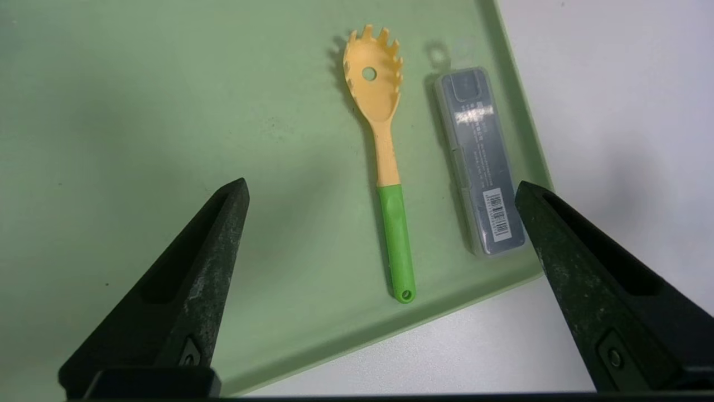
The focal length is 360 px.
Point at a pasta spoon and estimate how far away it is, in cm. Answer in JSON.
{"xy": [385, 161], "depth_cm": 22.8}
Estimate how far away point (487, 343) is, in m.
0.251
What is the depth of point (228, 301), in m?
0.223
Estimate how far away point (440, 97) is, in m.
0.238
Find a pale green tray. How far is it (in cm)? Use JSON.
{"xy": [140, 112], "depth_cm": 21.9}
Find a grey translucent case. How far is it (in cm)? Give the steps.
Position in the image: (480, 161)
Endpoints: (458, 69), (502, 252)
Apparent size = sqrt((502 - 458)^2 + (252 - 69)^2) = 188 px
True size ≈ 12.4 cm
Depth = focal length * true size / apparent size = 360 * 12.4 / 188 = 23.7 cm
